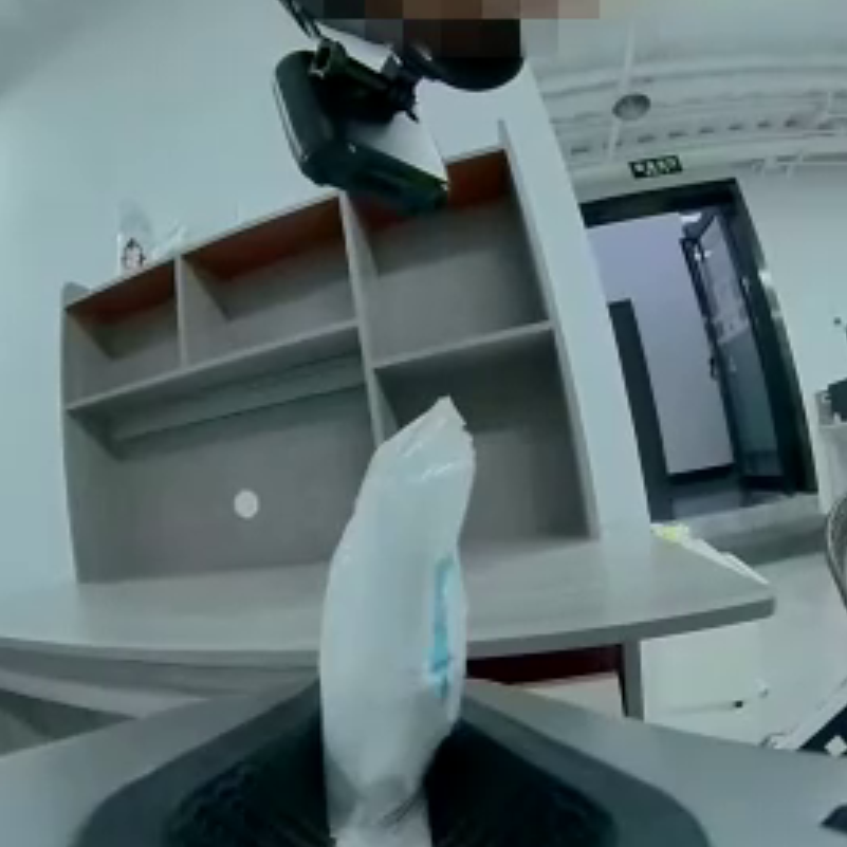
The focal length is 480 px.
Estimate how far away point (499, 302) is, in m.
0.751
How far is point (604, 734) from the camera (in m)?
0.077
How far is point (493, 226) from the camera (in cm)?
76.1
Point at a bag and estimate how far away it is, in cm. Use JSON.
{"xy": [391, 626], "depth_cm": 8.6}
